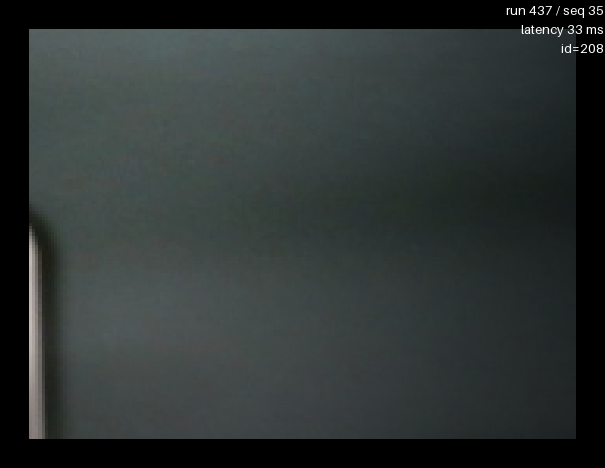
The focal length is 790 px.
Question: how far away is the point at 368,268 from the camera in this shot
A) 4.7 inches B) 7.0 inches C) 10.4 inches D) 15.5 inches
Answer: D

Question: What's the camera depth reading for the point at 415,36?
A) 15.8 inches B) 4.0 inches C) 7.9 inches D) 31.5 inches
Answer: A

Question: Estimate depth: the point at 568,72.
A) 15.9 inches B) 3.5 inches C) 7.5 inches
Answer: A

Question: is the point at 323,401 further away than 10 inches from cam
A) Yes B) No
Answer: A

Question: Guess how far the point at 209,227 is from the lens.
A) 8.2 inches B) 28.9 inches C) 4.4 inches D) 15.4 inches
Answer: D

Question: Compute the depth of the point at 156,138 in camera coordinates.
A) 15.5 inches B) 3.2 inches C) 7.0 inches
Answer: A

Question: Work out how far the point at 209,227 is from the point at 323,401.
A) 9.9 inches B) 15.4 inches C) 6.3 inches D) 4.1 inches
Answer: D

